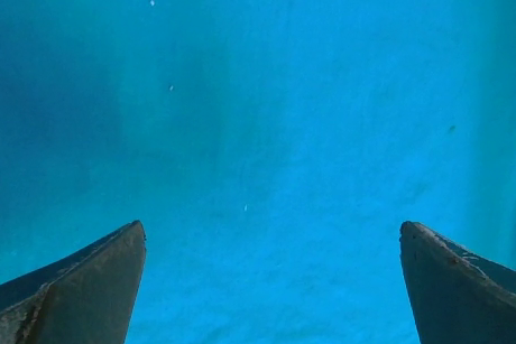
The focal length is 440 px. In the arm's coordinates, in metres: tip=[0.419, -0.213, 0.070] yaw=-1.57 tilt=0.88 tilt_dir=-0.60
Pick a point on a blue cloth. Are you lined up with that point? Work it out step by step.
Blue cloth: at (279, 84)
Spot straight below the gripper: (204, 196)
Error right in the image ≈ 0.039 m
Error up in the image ≈ 0.048 m
Image right, in the arm's axes = (cos(yaw), sin(yaw)) = (cos(-1.57), sin(-1.57)) = (0.001, -1.000)
Image up, in the arm's axes = (-sin(yaw), cos(yaw)) = (1.000, 0.001)
Move = error right × image right + error up × image up = 0.039 × (0.001, -1.000) + 0.048 × (1.000, 0.001) = (0.048, -0.039) m
Target = tip + move = (0.419, -0.213) + (0.048, -0.039) = (0.467, -0.252) m
Distance to move = √(0.048² + (-0.039)²) = 0.062 m
Lined up (within 0.02 m)? 0.062 ≥ 0.02, so no
